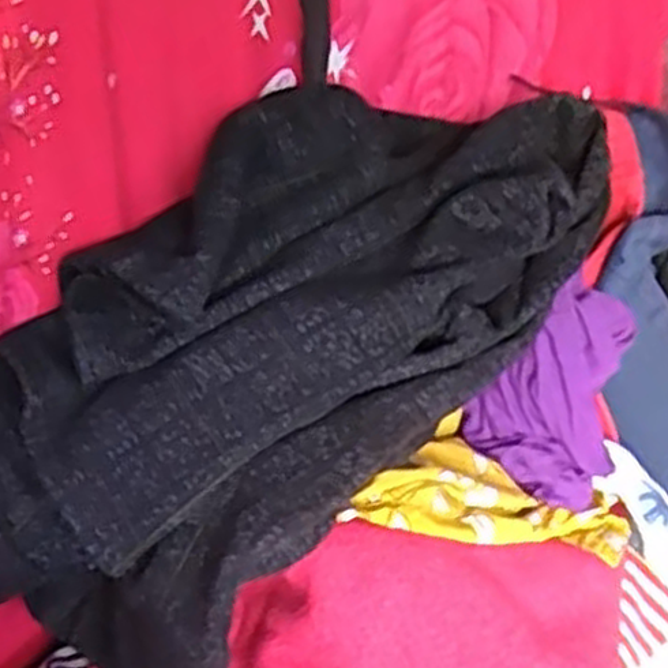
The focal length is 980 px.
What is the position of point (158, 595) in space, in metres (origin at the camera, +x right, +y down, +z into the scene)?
(-0.092, 0.137, 0.505)

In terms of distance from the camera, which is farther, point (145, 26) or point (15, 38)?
point (145, 26)

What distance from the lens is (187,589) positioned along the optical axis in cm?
49.4

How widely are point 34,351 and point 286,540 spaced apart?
0.179 m

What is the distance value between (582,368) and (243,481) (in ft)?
0.742

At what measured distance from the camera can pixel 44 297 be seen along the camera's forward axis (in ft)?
1.813

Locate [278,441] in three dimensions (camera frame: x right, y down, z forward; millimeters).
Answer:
(-29, 56, 513)

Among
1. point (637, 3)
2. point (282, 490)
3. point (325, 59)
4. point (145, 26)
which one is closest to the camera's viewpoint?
point (282, 490)

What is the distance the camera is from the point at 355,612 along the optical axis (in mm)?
499

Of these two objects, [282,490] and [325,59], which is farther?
[325,59]

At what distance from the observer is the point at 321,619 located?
501mm

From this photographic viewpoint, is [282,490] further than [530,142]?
No

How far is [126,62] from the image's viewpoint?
1.801 feet

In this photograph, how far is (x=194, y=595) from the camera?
0.488 metres

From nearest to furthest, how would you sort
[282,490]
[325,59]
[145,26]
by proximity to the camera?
[282,490]
[145,26]
[325,59]

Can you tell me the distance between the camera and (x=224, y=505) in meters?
0.507

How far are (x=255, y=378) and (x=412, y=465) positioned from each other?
99 mm

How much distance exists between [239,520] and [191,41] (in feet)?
0.915

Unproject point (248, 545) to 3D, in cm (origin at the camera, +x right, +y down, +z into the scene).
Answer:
(-4.2, 10.4, 47.8)

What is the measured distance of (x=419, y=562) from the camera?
20.66 inches

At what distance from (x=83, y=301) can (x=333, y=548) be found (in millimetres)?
191

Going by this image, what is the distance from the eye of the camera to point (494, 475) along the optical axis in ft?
1.900

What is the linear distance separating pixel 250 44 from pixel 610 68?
1.110 feet
